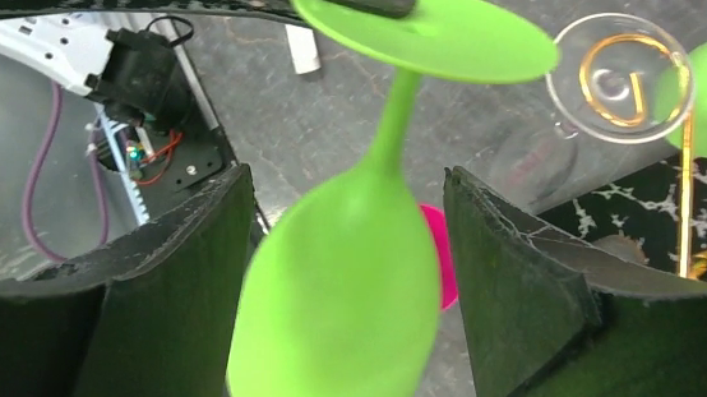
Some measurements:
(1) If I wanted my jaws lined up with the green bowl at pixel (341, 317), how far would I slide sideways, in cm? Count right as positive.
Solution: -0.2
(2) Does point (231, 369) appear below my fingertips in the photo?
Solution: yes
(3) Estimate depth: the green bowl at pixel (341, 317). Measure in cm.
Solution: 15.6
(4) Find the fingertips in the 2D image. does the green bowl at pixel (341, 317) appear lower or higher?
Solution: lower
